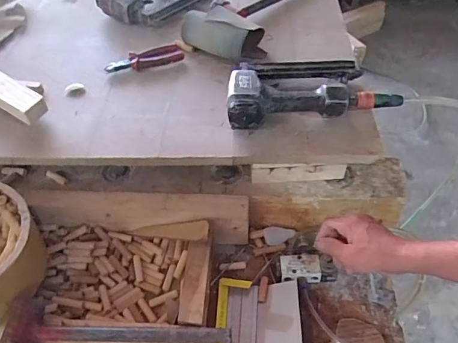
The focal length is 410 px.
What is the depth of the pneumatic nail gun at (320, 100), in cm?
71.6
